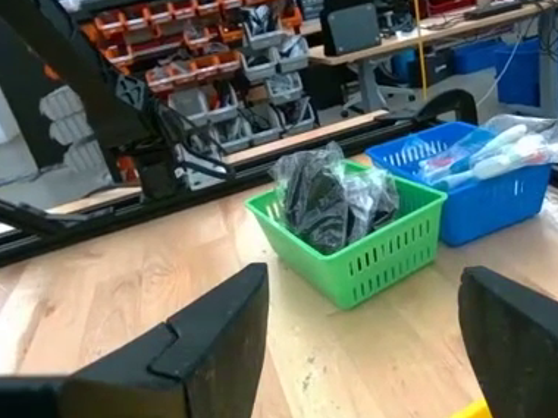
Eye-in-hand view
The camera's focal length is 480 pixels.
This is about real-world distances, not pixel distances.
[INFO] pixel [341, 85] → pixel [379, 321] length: 340.6 centimeters.
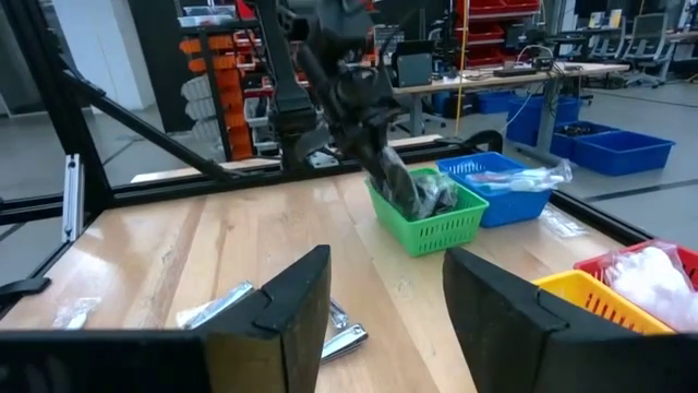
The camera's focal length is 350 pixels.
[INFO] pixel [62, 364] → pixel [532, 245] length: 48.7 centimeters.
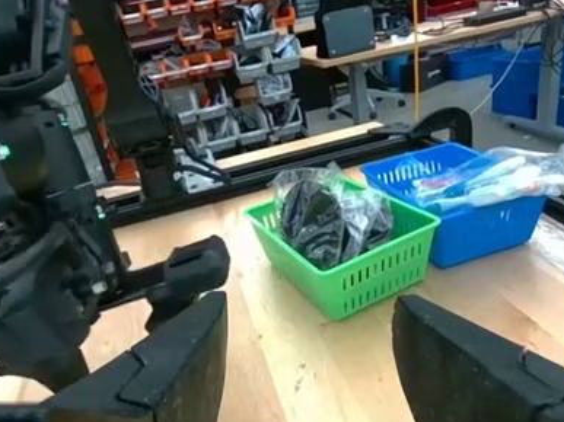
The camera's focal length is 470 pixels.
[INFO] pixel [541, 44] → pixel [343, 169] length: 261.7 centimeters.
